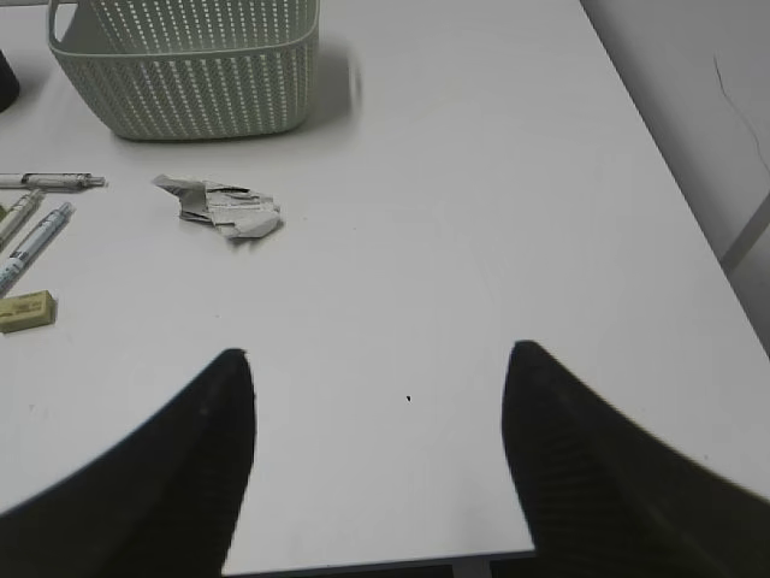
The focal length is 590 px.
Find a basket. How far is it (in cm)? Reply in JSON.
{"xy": [164, 69], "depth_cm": 44.0}
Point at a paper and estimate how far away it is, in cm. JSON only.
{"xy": [242, 213], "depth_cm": 44.7}
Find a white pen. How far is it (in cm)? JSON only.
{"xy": [17, 216], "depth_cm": 44.7}
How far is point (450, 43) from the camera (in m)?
0.596
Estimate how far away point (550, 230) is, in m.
0.441
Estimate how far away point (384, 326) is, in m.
0.390
